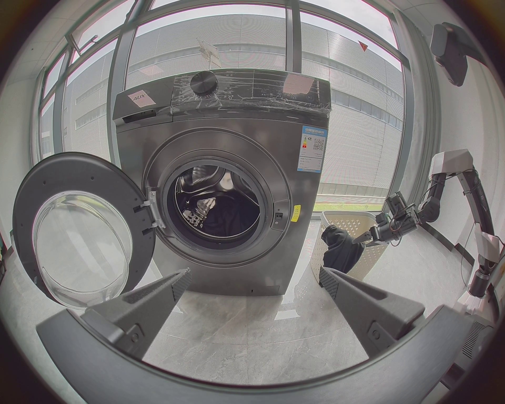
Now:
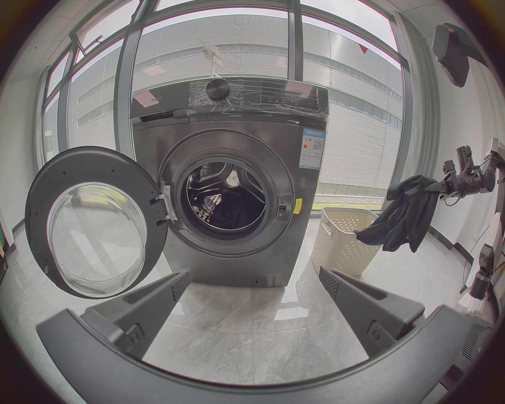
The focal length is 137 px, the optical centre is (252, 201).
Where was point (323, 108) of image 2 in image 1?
[325, 103]
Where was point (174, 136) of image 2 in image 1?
[158, 137]
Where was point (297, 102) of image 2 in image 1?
[295, 96]
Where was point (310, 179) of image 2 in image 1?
[310, 183]
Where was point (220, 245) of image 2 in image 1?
[212, 254]
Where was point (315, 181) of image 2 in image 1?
[316, 184]
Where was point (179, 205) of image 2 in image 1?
[166, 211]
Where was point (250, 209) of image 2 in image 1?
[245, 214]
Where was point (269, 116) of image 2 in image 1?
[262, 111]
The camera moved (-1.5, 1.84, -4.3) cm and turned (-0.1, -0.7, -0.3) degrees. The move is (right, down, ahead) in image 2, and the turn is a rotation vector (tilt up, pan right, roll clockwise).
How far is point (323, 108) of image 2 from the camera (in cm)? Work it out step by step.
Same point in image 1: (325, 103)
Lens distortion: too large to triangulate
Depth by eye ≈ 29.0 cm
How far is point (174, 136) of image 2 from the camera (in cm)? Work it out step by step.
Same point in image 1: (158, 137)
Lens distortion: too large to triangulate
Depth by eye ≈ 33.0 cm
